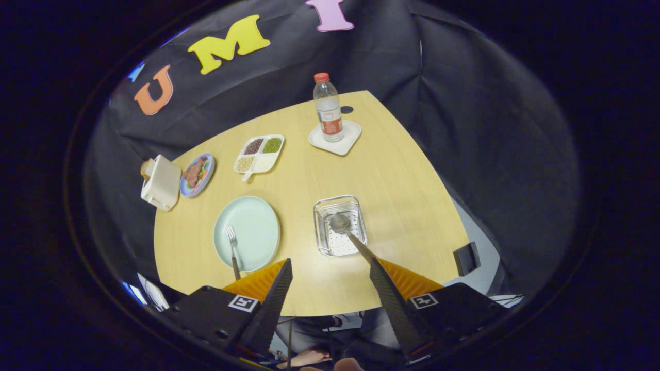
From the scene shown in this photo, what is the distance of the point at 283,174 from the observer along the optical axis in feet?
1.451

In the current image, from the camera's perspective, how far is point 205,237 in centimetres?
36.6

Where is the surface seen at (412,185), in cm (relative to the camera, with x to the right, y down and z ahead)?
(18.4, -1.0, 36.3)

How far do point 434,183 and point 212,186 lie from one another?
68.4 cm

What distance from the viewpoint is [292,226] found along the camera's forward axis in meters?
0.360

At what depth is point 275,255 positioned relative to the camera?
32.8 centimetres

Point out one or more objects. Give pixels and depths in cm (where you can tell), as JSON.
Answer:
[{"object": "coaster", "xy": [343, 144], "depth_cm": 45.5}, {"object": "white box", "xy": [161, 182]}, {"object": "holder", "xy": [337, 242], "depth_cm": 31.1}, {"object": "table", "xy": [392, 170], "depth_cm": 39.4}, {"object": "bottle", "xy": [328, 107], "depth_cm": 34.8}, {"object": "divided tray", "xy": [259, 154], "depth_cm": 48.0}]

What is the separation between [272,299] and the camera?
0.236ft

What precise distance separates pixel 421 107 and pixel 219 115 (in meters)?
1.079

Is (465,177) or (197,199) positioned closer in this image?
(197,199)

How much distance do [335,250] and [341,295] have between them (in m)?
0.114

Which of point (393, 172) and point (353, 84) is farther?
point (353, 84)

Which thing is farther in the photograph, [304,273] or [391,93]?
[391,93]

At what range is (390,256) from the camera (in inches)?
11.38

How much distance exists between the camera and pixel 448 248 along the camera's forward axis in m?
0.270

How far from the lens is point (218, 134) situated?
653 mm

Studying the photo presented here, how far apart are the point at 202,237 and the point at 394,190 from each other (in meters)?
0.572

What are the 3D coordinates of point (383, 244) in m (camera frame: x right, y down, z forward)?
(0.097, 0.127, 0.305)
